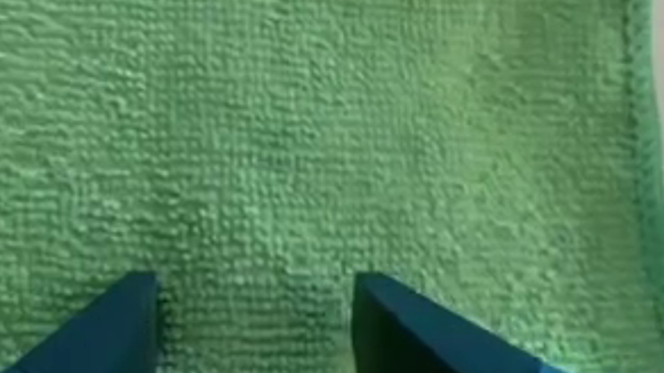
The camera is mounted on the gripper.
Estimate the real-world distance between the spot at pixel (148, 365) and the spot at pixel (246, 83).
roughly 49 mm
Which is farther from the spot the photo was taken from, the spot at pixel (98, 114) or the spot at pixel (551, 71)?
the spot at pixel (551, 71)
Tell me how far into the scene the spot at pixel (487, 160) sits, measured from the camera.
roughly 129 mm
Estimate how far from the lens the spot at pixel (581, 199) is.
roughly 132 mm
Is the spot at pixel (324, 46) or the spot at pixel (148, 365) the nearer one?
the spot at pixel (148, 365)
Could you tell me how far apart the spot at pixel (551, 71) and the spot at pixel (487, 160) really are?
roughly 22 mm
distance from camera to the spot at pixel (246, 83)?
roughly 117 mm
